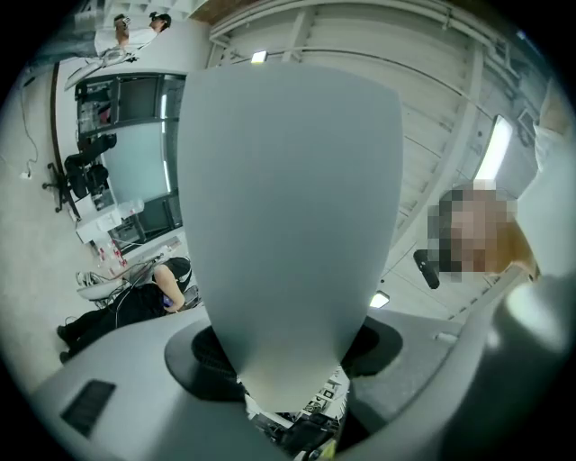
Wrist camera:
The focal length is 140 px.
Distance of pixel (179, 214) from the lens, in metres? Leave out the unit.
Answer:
3.064
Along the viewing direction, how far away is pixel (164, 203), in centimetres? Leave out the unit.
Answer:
259.0
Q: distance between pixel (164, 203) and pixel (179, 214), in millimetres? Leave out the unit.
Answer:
532
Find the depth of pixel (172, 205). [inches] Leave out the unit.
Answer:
110.5
